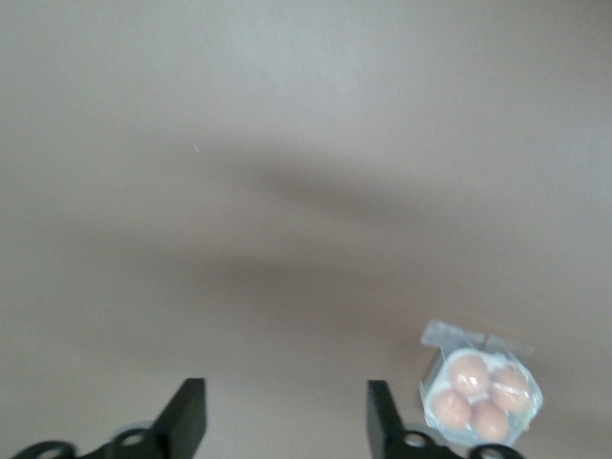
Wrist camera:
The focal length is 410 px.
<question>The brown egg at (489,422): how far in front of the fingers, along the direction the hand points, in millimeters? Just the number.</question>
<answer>261</answer>
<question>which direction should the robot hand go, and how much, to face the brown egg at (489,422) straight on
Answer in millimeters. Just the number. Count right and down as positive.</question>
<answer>[203, 155]</answer>
